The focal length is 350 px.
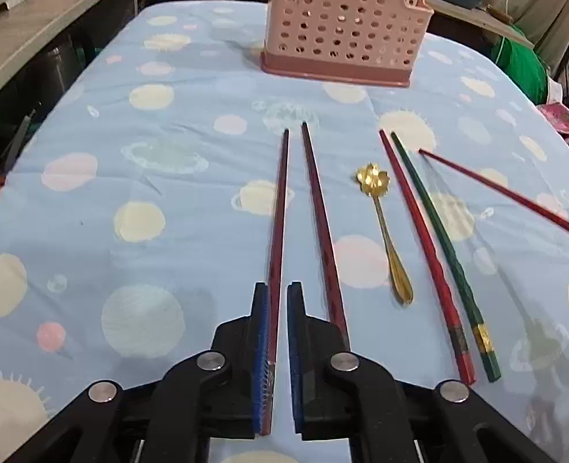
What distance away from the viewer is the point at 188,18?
17.81 inches

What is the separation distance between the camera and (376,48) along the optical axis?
1.141 ft

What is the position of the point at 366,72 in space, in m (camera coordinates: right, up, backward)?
(0.097, 0.182, -0.373)

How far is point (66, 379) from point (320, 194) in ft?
0.68

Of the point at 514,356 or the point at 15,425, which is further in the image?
the point at 514,356

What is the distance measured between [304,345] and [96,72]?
38.5cm

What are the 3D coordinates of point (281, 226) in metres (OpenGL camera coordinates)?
(-0.002, 0.003, -0.237)

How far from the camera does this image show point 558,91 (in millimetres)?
974

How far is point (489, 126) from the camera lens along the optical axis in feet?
1.21

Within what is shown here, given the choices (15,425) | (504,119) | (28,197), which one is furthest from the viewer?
(504,119)

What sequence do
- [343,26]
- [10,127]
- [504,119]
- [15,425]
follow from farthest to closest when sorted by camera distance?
[10,127], [504,119], [343,26], [15,425]

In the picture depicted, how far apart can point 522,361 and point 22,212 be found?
0.37 metres

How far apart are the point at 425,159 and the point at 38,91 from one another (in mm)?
635

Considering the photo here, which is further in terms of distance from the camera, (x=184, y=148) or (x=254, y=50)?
(x=254, y=50)

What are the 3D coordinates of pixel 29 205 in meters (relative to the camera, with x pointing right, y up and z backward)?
(-0.188, 0.015, -0.211)

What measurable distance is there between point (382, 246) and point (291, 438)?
0.459ft

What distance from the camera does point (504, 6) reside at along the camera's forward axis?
0.84 metres

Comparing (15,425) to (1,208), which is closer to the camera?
(15,425)

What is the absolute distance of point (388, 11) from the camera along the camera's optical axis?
310 mm

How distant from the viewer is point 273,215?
242 mm

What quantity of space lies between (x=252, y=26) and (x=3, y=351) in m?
0.50

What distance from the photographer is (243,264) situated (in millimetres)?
215

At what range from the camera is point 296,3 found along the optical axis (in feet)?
0.99
